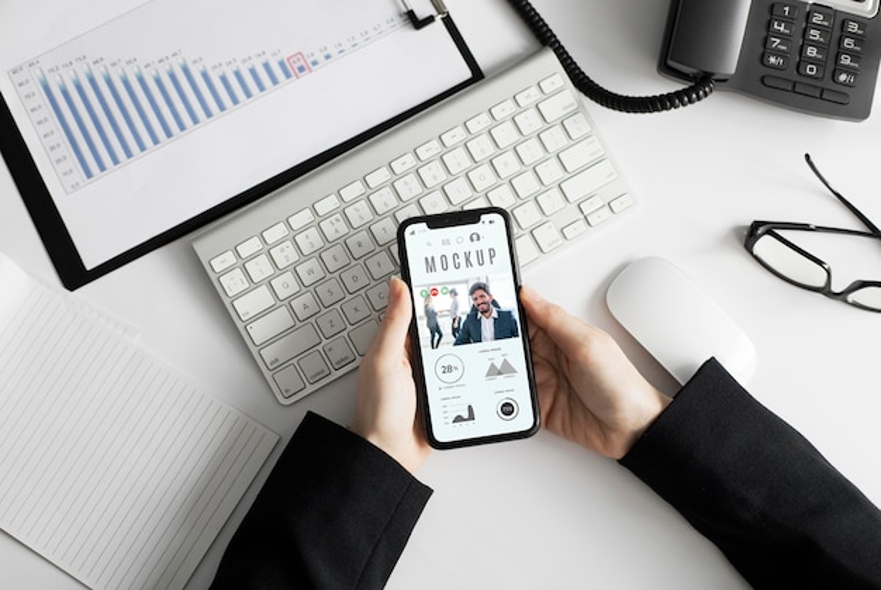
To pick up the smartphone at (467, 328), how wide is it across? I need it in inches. About 2.9 in.
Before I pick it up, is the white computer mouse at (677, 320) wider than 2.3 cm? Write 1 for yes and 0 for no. 1
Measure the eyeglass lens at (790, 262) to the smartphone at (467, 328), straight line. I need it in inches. About 9.0 in.
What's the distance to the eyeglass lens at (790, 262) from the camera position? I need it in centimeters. About 83.5 cm.
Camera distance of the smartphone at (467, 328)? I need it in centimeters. About 78.4 cm.
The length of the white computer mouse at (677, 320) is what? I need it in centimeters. About 10.8 cm.
